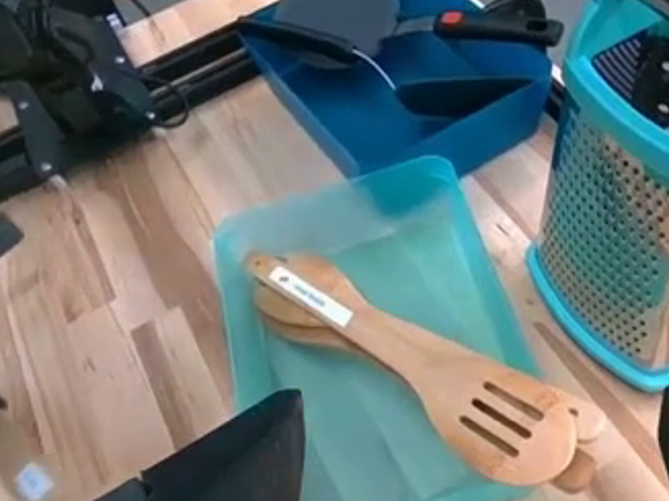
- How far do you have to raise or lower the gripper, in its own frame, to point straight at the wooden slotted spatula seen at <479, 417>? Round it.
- Move 6 inches down.
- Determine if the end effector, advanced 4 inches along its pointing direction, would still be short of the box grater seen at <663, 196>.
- yes
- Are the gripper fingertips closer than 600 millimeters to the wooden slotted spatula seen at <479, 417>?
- yes
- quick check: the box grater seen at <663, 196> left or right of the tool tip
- Right.
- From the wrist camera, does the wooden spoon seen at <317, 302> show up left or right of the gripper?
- I'm going with left.
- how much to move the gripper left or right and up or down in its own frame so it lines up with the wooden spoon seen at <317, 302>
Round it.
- The gripper should go 4 inches left and 5 inches down.
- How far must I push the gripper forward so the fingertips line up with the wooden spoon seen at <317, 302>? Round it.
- About 14 inches.
